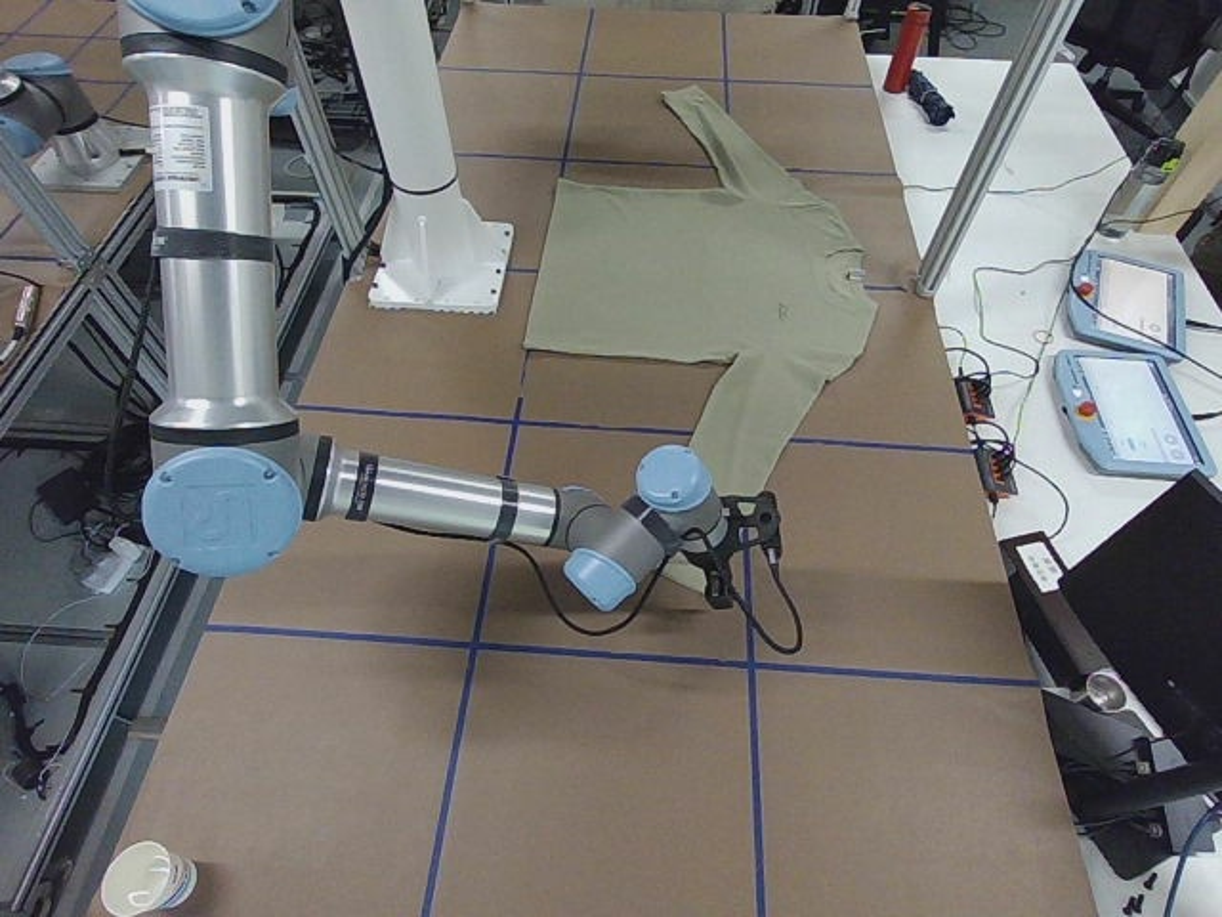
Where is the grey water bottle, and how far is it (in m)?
(1156, 170), 1.571 m
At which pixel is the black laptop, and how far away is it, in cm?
(1150, 598), 85.9 cm
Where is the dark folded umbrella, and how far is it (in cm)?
(936, 109), 196.8 cm
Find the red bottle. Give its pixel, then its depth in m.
(913, 31), 1.933 m
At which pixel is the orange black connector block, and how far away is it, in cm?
(976, 400), 137.5 cm
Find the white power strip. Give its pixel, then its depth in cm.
(107, 577), 184.5 cm
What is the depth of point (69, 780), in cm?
159.7
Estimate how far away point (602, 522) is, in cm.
79.6
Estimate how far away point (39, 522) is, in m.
1.96
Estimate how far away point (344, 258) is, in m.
1.44
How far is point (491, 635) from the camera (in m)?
1.03
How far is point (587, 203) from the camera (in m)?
1.62
